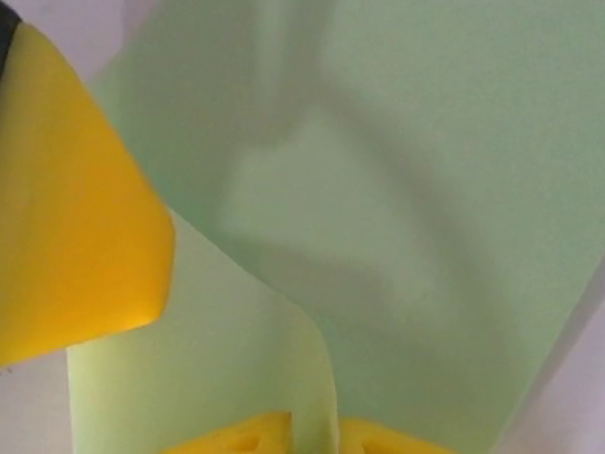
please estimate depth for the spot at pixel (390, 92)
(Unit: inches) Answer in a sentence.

The spot at pixel (390, 92) lies at roughly 4.3 inches from the camera.

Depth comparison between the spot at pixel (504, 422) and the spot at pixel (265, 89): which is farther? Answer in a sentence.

Out of the spot at pixel (504, 422) and the spot at pixel (265, 89), the one further from the camera is the spot at pixel (265, 89).

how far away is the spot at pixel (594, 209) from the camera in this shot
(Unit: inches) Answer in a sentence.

From the lens, the spot at pixel (594, 209) is about 3.8 inches away.

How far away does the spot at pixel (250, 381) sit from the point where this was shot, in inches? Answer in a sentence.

Looking through the camera, the spot at pixel (250, 381) is about 4.1 inches away.

